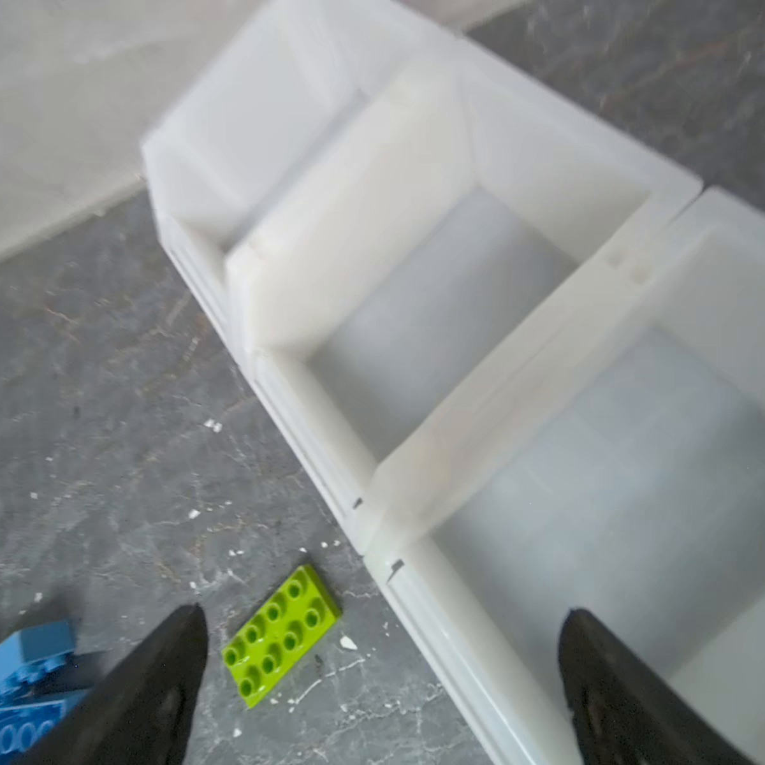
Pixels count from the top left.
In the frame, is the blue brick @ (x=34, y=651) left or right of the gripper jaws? Left.
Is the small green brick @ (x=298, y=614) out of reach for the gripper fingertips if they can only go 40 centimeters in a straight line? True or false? False.
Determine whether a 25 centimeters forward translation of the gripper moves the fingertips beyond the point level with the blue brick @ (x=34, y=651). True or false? True.
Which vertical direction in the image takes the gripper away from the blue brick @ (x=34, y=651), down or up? Up.
